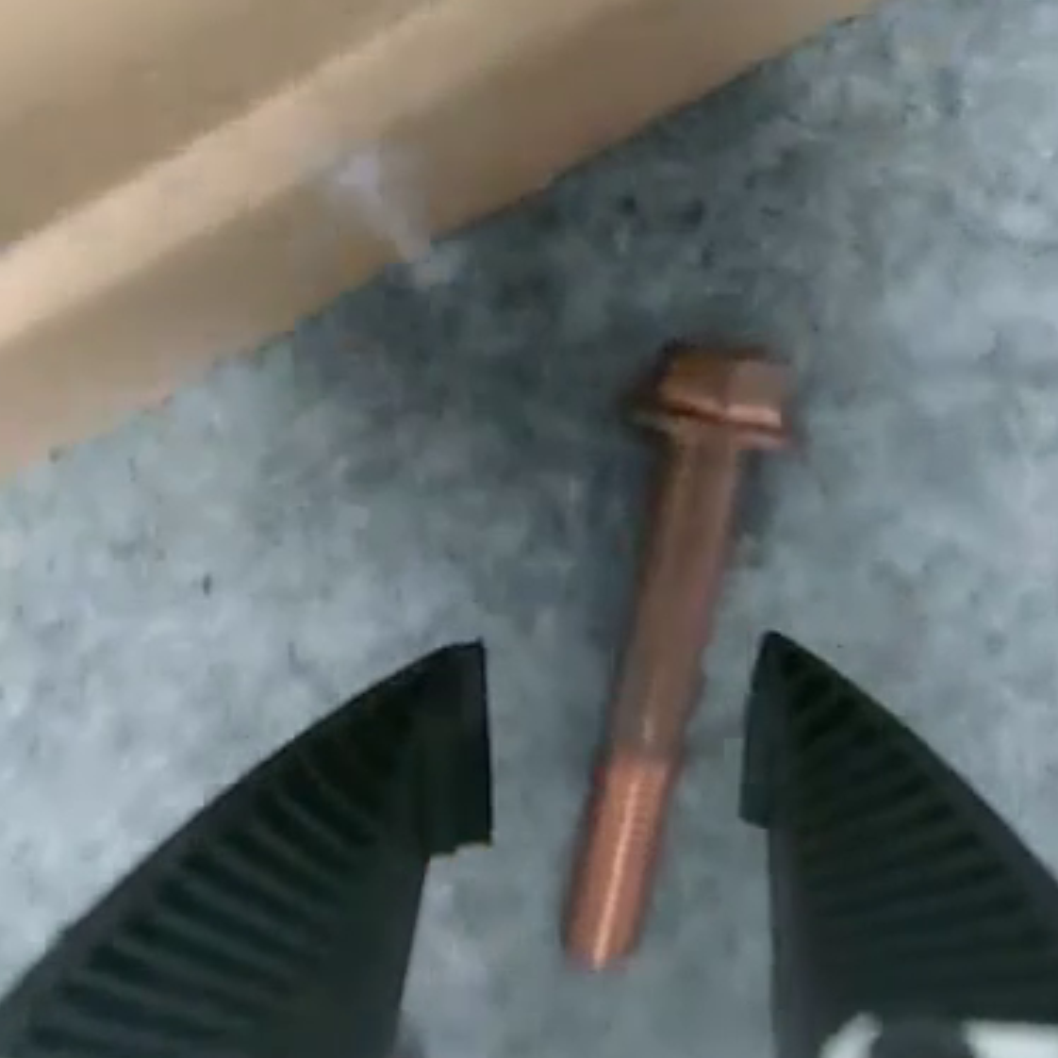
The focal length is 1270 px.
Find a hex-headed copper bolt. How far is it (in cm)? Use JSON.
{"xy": [714, 403], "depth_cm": 14.1}
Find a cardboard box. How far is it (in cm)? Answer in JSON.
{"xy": [29, 69], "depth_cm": 15.3}
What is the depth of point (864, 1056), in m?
0.075
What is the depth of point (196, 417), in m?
0.157
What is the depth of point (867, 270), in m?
0.153
